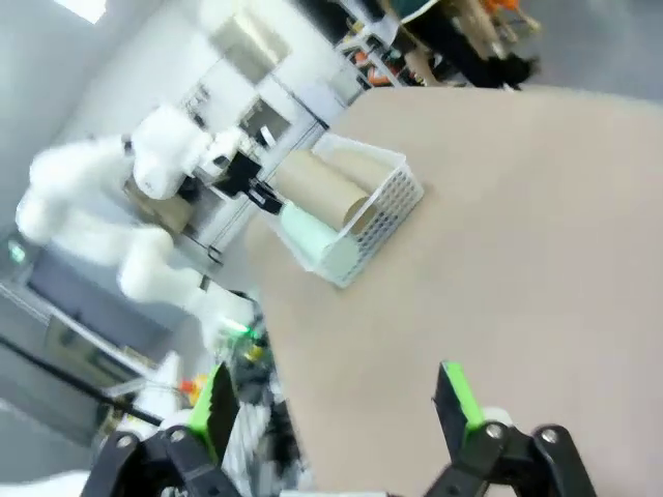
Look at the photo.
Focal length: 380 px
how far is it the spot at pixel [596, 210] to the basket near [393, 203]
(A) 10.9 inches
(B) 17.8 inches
A
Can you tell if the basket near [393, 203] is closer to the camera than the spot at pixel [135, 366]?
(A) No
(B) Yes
B
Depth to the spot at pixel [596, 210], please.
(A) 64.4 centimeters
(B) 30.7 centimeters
B
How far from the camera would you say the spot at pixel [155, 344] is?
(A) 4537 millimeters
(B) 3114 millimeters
A
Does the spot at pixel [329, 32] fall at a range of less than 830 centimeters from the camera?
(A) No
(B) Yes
B
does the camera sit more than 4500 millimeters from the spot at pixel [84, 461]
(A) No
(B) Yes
A
